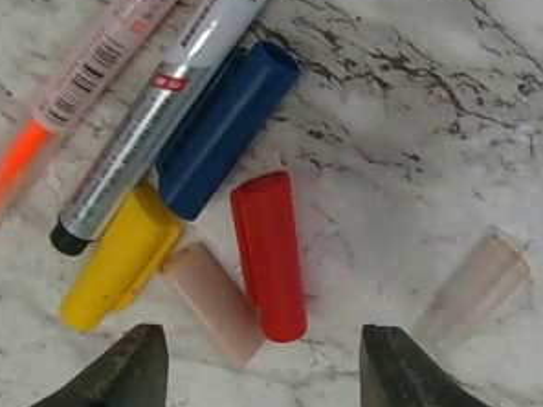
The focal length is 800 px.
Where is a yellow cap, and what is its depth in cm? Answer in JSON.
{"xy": [136, 244], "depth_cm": 18.2}
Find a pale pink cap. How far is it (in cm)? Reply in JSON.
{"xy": [195, 274], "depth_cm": 18.6}
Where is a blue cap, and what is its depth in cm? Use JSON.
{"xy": [206, 145], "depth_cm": 16.7}
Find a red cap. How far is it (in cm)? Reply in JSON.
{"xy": [259, 200], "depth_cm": 17.3}
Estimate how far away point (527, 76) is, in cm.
16.1
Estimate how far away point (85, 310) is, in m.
0.193
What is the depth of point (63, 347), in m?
0.213
